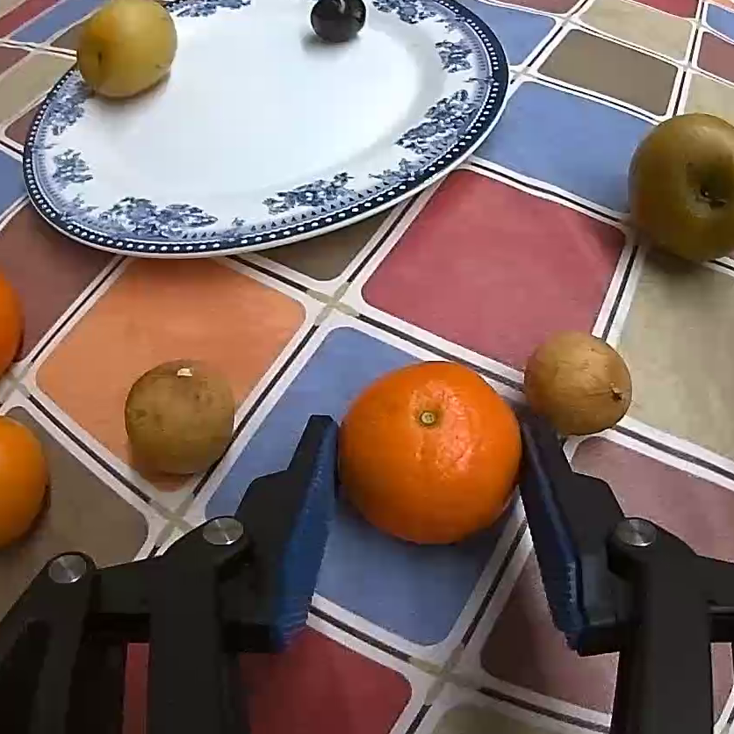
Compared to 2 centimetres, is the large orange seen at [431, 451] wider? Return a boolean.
True
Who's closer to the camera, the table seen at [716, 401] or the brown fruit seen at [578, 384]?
The brown fruit.
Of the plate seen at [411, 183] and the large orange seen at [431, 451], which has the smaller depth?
The large orange.
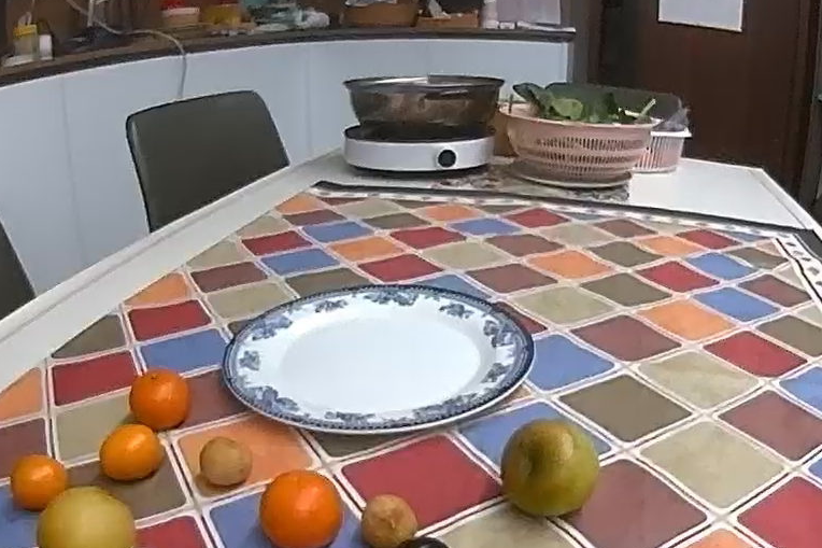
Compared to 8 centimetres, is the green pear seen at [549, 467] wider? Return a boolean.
False
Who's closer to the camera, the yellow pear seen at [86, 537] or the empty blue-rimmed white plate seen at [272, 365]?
The yellow pear.
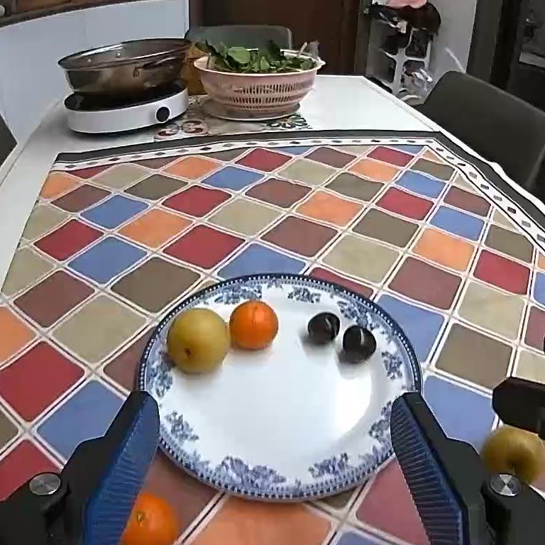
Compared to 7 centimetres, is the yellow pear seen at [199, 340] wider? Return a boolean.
False
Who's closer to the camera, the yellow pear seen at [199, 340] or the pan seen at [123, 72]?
The yellow pear.
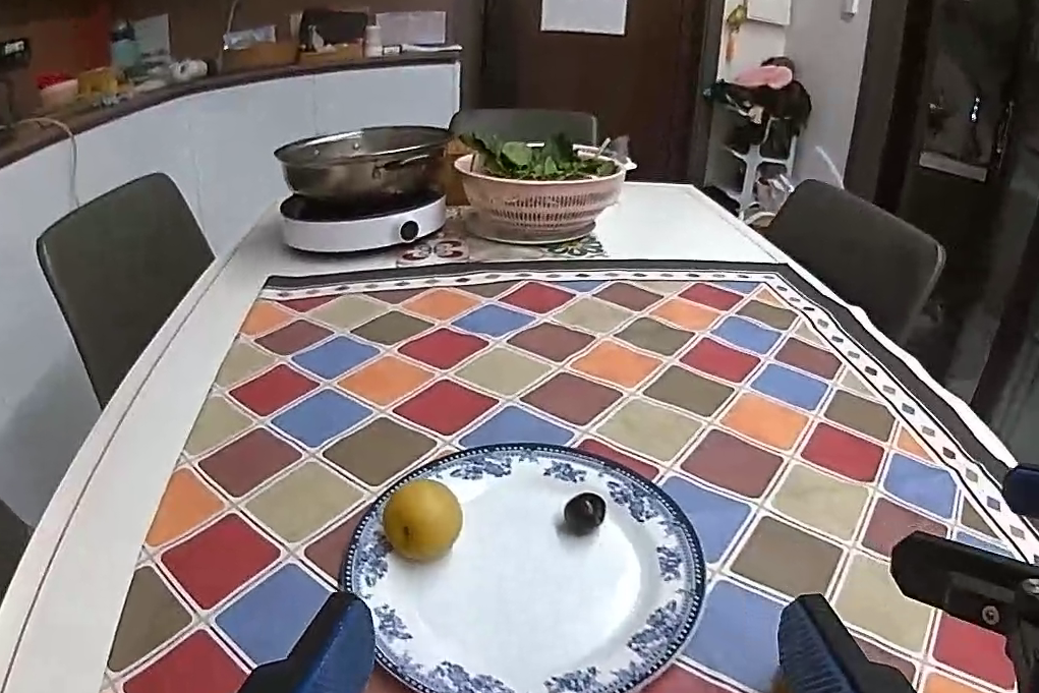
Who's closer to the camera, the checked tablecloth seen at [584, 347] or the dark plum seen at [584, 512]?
The dark plum.
